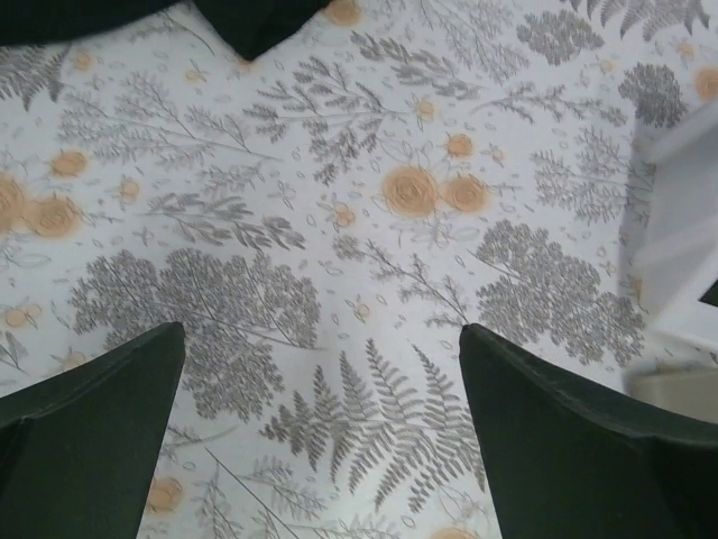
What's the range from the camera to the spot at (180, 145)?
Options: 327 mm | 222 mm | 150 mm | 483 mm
327 mm
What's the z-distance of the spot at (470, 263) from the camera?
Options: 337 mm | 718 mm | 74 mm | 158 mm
337 mm
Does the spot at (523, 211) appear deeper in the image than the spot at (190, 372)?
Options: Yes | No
Yes
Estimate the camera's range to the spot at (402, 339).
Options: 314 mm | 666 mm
314 mm
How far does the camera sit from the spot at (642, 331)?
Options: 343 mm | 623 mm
343 mm
